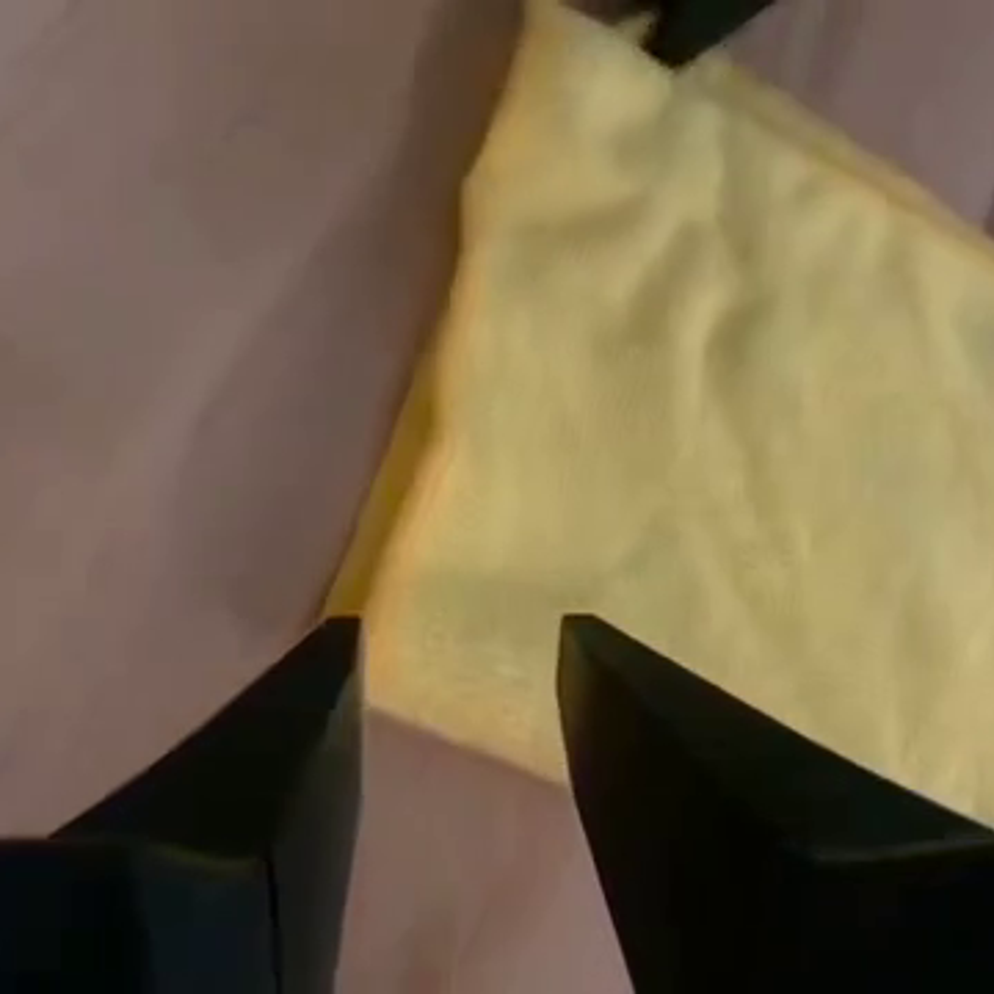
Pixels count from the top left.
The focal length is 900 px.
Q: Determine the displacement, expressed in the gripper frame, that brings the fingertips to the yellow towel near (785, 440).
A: 68 mm right, 5 mm up, 73 mm forward.
